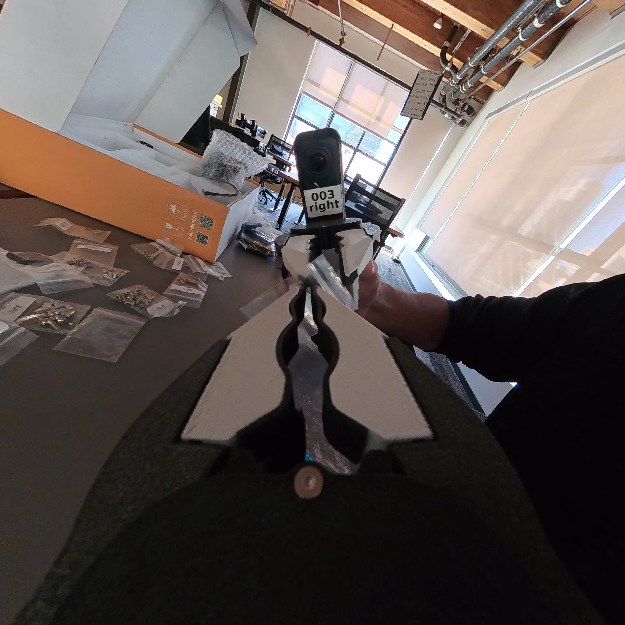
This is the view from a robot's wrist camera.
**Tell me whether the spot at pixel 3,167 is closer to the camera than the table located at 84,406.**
No.

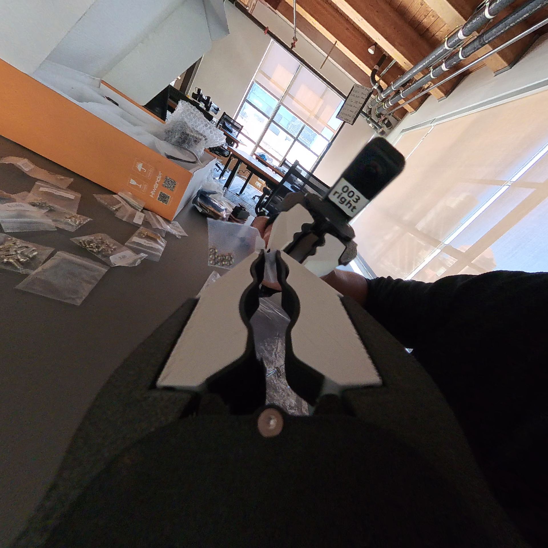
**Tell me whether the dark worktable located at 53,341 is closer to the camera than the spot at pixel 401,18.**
Yes.

